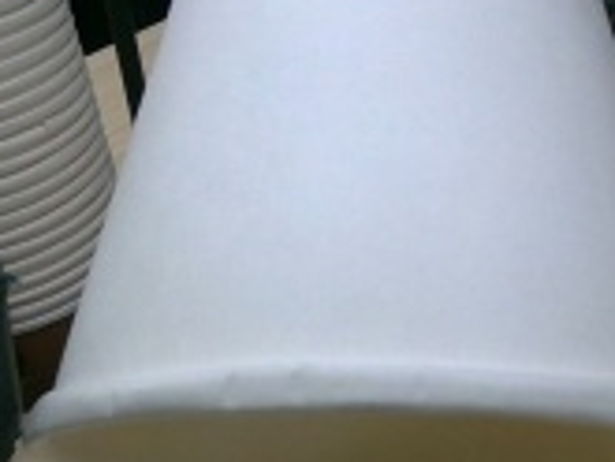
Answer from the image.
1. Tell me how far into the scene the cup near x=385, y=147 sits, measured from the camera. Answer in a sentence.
Relative to the camera, the cup near x=385, y=147 sits at a depth of 2.5 inches.
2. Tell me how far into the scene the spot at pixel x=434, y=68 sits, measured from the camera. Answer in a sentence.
Relative to the camera, the spot at pixel x=434, y=68 sits at a depth of 2.7 inches.
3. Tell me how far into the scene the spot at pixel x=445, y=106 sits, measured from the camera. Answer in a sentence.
Relative to the camera, the spot at pixel x=445, y=106 sits at a depth of 2.6 inches.
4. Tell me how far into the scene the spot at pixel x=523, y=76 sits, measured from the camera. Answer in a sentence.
Relative to the camera, the spot at pixel x=523, y=76 sits at a depth of 2.7 inches.
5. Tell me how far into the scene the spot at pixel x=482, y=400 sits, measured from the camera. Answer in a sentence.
Relative to the camera, the spot at pixel x=482, y=400 sits at a depth of 2.1 inches.
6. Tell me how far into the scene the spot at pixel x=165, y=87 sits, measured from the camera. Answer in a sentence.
Relative to the camera, the spot at pixel x=165, y=87 sits at a depth of 3.2 inches.
